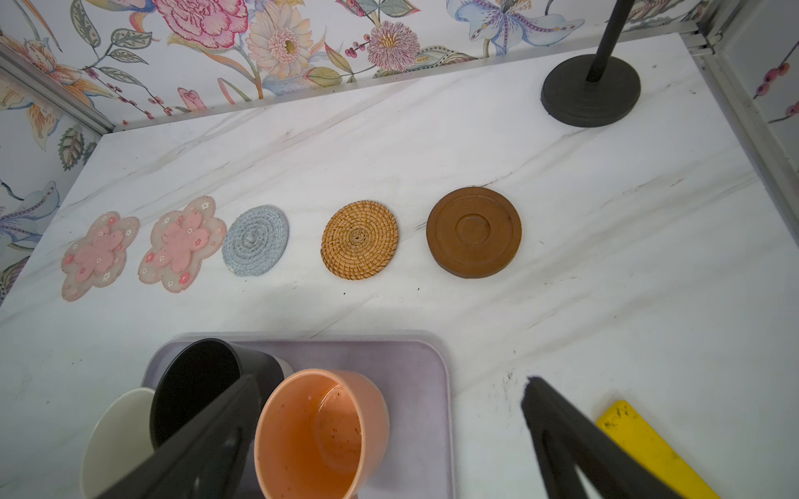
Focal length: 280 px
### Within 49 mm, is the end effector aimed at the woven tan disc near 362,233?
no

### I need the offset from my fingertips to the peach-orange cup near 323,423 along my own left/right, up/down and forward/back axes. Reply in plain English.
To bring the fingertips to the peach-orange cup near 323,423, the gripper must move 70 mm left, 197 mm down and 114 mm forward.

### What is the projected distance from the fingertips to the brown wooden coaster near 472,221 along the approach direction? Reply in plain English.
The approach depth from the fingertips to the brown wooden coaster near 472,221 is about 252 mm.

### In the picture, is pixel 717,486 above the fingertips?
No.

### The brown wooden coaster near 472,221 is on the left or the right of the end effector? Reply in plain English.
To grasp the brown wooden coaster near 472,221, the jaws have to slide right.

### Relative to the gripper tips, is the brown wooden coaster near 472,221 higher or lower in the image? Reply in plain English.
In the image, the brown wooden coaster near 472,221 appears higher than the gripper tips.

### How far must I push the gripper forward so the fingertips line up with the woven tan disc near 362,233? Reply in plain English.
The forward distance from the fingertips along the tool axis to the woven tan disc near 362,233 is 274 mm.

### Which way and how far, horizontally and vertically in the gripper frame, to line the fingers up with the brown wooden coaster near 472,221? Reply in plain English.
To line the gripper up with the brown wooden coaster near 472,221 in its own frame, it should move 98 mm right and 46 mm down.

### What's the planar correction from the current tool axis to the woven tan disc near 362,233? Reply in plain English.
The sideways and vertical offset from the gripper's axis to the woven tan disc near 362,233 is 40 mm left and 72 mm down.

